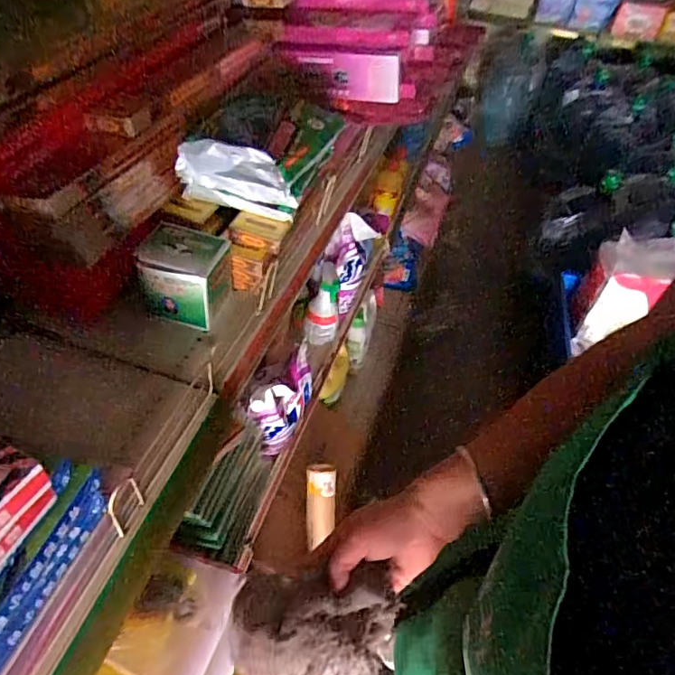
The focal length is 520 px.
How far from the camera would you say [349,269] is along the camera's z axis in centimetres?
109.3

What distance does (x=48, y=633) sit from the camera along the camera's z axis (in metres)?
0.361

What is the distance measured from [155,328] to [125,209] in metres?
0.145

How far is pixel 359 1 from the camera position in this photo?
85.7 cm

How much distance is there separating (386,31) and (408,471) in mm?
1108

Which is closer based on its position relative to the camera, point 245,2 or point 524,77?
point 245,2

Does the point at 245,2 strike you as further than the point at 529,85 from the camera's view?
No

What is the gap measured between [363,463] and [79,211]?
1.132 m

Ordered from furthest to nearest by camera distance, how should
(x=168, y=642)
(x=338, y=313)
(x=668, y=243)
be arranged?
1. (x=668, y=243)
2. (x=338, y=313)
3. (x=168, y=642)

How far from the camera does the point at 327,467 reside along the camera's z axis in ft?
2.828

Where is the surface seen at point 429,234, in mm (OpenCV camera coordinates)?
(302, -336, 1726)

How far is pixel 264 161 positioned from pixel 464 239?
1376 mm

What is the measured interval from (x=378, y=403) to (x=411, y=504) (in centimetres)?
109.4

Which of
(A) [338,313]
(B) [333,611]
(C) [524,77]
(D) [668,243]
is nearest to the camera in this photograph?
(B) [333,611]

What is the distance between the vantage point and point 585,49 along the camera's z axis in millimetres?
2347

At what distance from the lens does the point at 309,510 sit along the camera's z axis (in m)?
0.860

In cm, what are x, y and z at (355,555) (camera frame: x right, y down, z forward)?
(1.4, 17.2, 40.1)

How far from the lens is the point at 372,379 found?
1.506 m

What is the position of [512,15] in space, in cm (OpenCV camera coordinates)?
(64.3, -117.8, 198.0)

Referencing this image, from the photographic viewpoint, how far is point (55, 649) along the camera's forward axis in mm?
368

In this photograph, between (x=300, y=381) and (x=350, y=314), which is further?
(x=350, y=314)

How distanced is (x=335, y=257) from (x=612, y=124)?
1742 millimetres

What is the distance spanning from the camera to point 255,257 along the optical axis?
0.612 m
